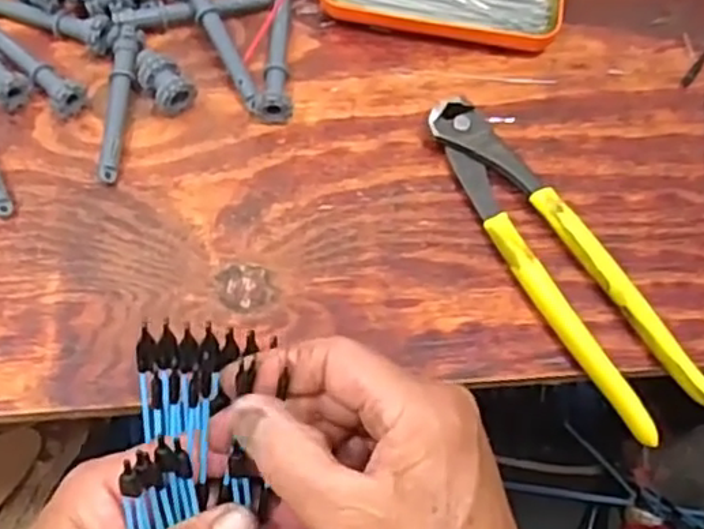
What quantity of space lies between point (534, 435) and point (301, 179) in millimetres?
783

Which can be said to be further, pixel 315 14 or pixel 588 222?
pixel 315 14

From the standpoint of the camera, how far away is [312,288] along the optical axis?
411 mm

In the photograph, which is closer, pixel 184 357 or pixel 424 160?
pixel 184 357

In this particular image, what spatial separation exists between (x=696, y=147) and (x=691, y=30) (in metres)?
0.092

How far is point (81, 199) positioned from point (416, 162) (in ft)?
0.611

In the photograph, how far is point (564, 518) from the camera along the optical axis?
1.132 metres

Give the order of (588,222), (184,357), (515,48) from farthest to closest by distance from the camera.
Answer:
(515,48) → (588,222) → (184,357)

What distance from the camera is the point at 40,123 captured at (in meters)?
0.448

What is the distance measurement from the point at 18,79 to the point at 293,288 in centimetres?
20.1

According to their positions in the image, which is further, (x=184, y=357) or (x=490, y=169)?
(x=490, y=169)

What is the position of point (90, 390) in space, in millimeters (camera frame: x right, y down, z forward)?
(-127, 61, 381)

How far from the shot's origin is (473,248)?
0.427m

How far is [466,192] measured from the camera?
43.9 cm

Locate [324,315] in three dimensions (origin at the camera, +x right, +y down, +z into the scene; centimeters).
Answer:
(-1.4, 2.6, 40.5)

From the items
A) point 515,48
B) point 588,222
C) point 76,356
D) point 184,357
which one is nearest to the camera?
point 184,357

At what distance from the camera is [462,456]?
0.273 metres

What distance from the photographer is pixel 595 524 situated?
1.126m

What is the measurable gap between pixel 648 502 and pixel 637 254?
32.42 inches

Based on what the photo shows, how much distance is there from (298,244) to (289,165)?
0.167 ft

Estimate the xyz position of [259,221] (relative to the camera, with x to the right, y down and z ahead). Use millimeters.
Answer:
(-50, -23, 428)

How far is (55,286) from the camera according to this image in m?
0.403

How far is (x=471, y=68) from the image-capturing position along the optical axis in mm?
486
